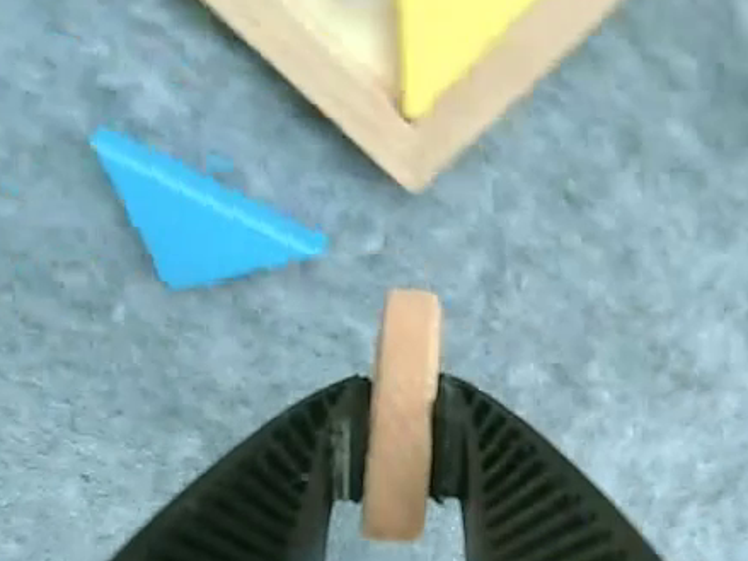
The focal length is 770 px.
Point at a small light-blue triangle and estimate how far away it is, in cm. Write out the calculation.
Position in the image: (207, 236)
Opposite edges: (163, 281), (214, 181)
Apparent size = √((214 − 163)² + (281 − 181)²) = 112 px
Actual size ≈ 2.3 cm
Distance = focal length × actual size / apparent size = 770 × 2.3 / 112 = 15.8 cm
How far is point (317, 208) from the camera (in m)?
0.154
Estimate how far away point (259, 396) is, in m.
0.178
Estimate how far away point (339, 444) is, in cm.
10.9
